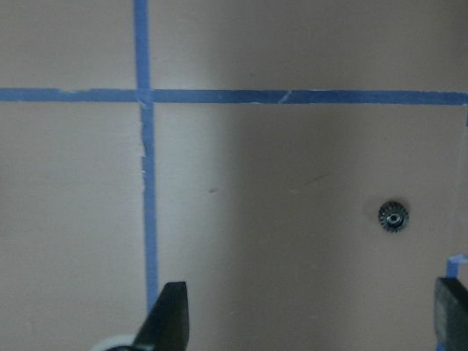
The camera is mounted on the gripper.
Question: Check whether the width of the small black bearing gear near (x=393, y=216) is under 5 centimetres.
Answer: yes

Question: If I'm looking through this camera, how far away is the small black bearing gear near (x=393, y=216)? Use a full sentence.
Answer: In this image, the depth of the small black bearing gear near (x=393, y=216) is roughly 11.0 inches.

